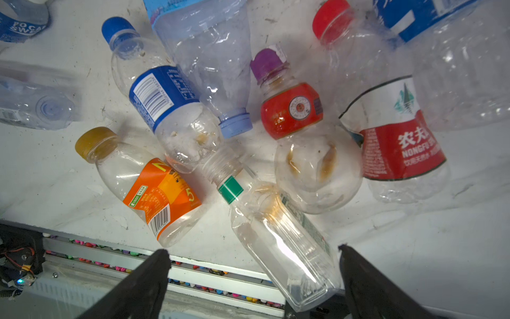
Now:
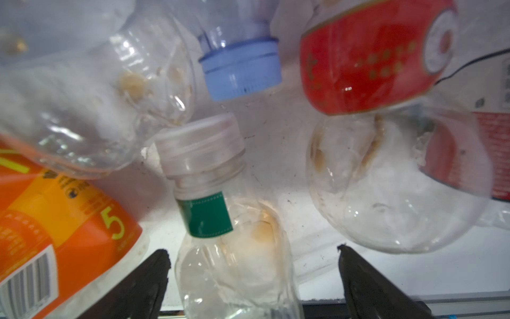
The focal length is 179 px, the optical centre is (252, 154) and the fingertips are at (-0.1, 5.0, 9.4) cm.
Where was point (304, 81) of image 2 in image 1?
[264, 125]
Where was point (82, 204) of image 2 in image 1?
[180, 185]
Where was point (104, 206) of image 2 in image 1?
[187, 187]
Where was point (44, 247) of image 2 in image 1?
[166, 204]
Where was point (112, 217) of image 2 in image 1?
[189, 192]
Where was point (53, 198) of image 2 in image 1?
[171, 182]
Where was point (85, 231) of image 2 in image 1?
[180, 196]
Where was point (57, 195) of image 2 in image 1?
[172, 181]
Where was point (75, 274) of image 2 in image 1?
[175, 215]
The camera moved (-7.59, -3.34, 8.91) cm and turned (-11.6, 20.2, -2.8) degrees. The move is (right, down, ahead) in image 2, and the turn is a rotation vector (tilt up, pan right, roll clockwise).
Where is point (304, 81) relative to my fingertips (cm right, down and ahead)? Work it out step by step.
Match in image 1: (264, 125)
Lens distortion: small
With the camera's turn undone = (264, 125) rotated by (11.6, -20.2, 2.8) degrees = (201, 83)
Disparity in x = 201 − 304 = -103 px
Pixels from centre = 201 − 252 = -51 px
Depth = (focal length × move right − pixels from centre × move ahead) ÷ disparity = (179 × (-7.59) − (-51) × 8.91) ÷ (-103) = (-1358.61 − (-454.41)) ÷ (-103) = -904.2 ÷ (-103) = 8.8 cm
Right of the camera ≈ 2.6 cm
Down from the camera ≈ -3.4 cm
From the fingertips = (right, down, depth) − fingertips = (2.6, -3.4, 8.8) − (-0.1, 5.0, 9.4) = (2.7, -8.4, -0.6) cm
Between the fingers? no
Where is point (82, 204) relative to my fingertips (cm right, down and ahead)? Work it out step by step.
Match in image 1: (180, 185)
Lens distortion: small
With the camera's turn undone = (180, 185) rotated by (11.6, -20.2, 2.8) degrees = (91, 145)
Disparity in y = 145 − 204 = -59 px
Pixels from centre = 145 − 154 = -9 px
Depth = (focal length × move down − pixels from centre × move ahead) ÷ disparity = (179 × (-3.34) − (-9) × 8.91) ÷ (-59) = (-597.86 − (-80.19)) ÷ (-59) = -517.67 ÷ (-59) = 8.8 cm
Right of the camera ≈ -8.3 cm
Down from the camera ≈ 2.3 cm
From the fingertips = (right, down, depth) − fingertips = (-8.3, 2.3, 8.8) − (-0.1, 5.0, 9.4) = (-8.2, -2.7, -0.6) cm
Between the fingers? no
